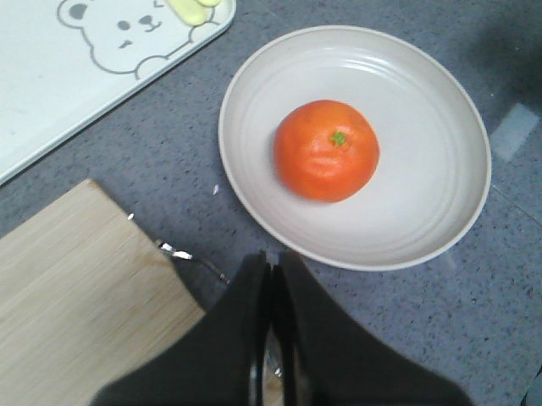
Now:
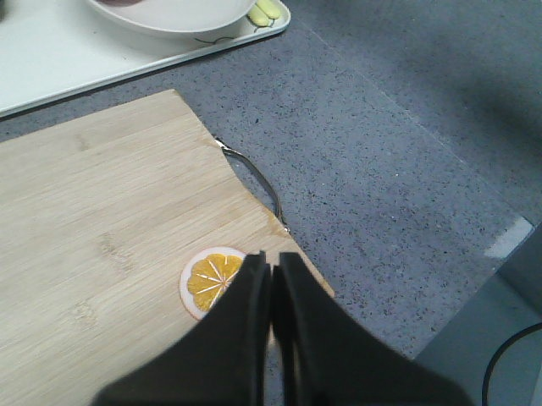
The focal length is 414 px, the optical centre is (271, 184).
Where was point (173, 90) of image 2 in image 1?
[88, 182]
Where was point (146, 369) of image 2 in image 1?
on the gripper
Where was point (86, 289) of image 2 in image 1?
out of view
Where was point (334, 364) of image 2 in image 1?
on the gripper
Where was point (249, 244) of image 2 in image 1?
out of view
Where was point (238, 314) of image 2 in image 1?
on the gripper
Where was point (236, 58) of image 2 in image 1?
[172, 88]
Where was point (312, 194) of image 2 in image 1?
hidden
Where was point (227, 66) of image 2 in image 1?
[161, 105]
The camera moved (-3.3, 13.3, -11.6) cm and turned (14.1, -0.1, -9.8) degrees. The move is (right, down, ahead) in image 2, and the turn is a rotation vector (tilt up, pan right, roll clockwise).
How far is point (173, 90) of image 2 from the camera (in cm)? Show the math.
Match in image 1: (88, 182)
Lens distortion: small
Without the rotation = (88, 182) rotated by (-14.1, 0.1, 9.8) degrees = (79, 253)
Disparity in y = 253 - 90 = 163 px
Pixels from centre = 253 - 184 = 69 px
Depth = (focal length · move down - pixels from centre · move ahead) / disparity = (414 · 13.3 - 69 · (-11.6)) / 163 = (5506.2 - (-800.4)) / 163 = 6306.6 / 163 = 38.7 cm
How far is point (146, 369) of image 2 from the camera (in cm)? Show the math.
Match in image 1: it moves with the camera, so can't triangulate
Depth by eye ≈ 6.4 cm
